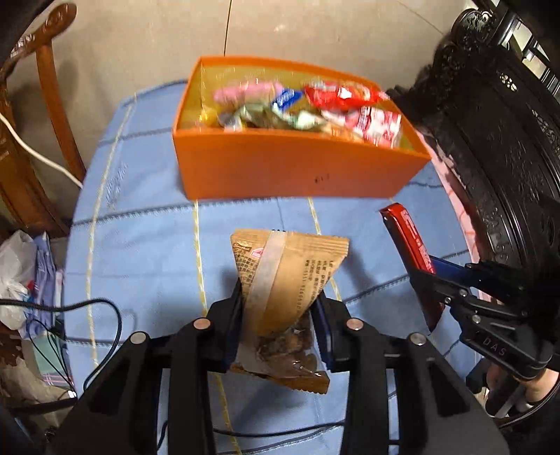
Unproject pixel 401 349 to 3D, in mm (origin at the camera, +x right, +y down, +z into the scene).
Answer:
(49, 46, 65)

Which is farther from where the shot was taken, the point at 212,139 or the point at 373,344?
the point at 212,139

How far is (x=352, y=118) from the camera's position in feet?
0.84

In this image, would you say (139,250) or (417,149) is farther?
(417,149)

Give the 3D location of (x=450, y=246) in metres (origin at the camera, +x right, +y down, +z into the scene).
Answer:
(0.351, 0.030, 0.333)

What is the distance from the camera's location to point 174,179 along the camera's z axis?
10.64 inches

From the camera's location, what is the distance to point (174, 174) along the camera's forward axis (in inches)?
10.75

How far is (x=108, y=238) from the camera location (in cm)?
21.6

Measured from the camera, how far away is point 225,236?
25.5cm

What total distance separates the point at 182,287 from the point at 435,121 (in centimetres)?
67.2

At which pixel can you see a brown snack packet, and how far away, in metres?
(284, 277), 0.098 metres

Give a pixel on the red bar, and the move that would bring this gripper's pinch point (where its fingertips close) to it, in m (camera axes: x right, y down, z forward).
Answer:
(410,245), offset (0.108, -0.023, 0.022)

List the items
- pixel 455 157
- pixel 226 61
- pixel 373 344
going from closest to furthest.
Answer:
pixel 373 344, pixel 226 61, pixel 455 157

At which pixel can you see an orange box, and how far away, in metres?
[291,168], 0.232 metres

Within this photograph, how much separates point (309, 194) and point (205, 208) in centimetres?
14.1

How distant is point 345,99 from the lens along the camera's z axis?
9.35 inches

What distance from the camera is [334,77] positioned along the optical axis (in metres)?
0.31

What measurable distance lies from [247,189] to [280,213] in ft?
0.18

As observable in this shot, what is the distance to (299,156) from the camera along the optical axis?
0.21m

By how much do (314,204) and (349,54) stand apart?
0.38 m

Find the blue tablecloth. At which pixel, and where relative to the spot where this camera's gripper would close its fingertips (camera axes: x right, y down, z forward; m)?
(147,245), offset (-0.158, -0.018, 0.097)
